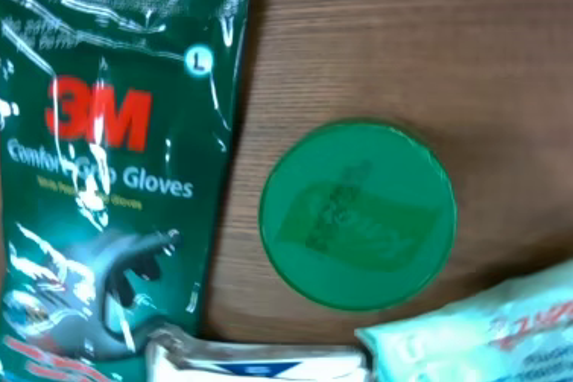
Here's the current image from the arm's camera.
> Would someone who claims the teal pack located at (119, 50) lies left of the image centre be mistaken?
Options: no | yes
no
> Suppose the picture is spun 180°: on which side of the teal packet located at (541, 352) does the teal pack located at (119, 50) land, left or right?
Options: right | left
right
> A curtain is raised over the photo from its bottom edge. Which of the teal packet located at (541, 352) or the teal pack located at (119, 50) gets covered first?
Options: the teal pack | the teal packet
the teal packet
